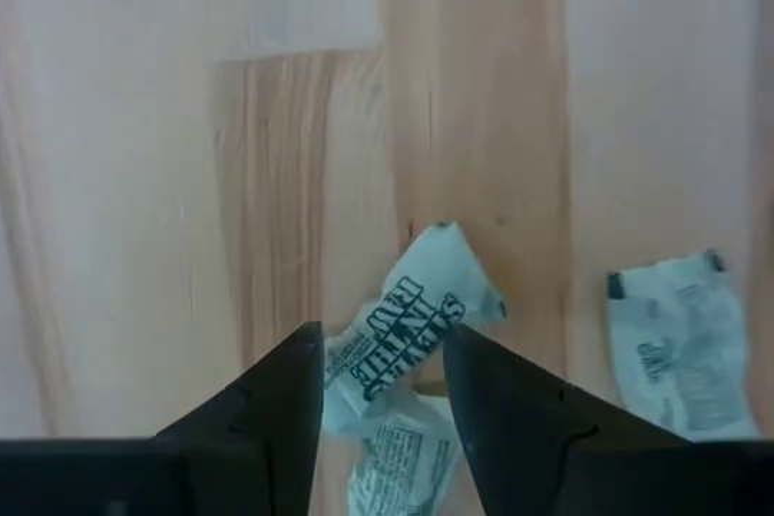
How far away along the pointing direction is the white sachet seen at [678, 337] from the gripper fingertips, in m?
0.007 m

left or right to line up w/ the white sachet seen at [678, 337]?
right

